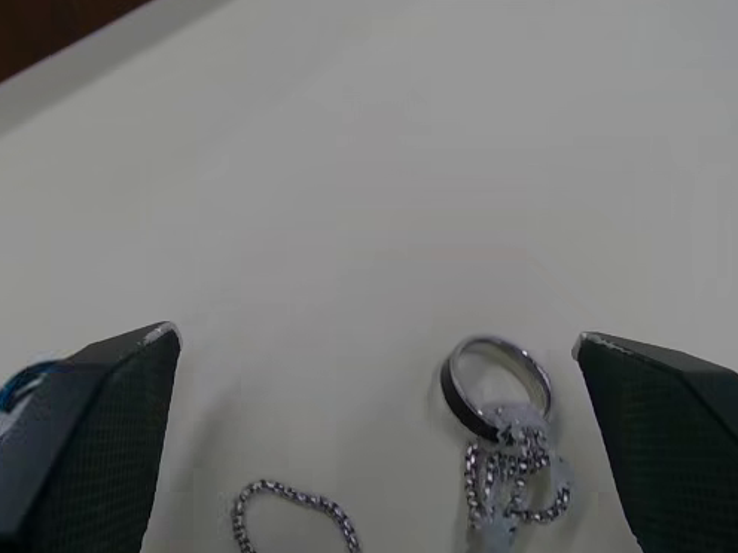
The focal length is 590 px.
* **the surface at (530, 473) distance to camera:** 9.6 cm
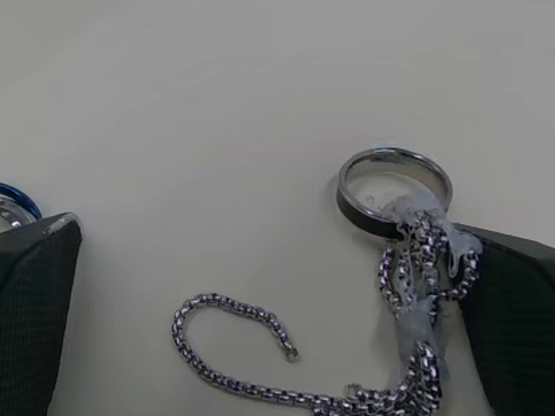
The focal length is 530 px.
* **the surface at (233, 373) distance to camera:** 8.6 cm
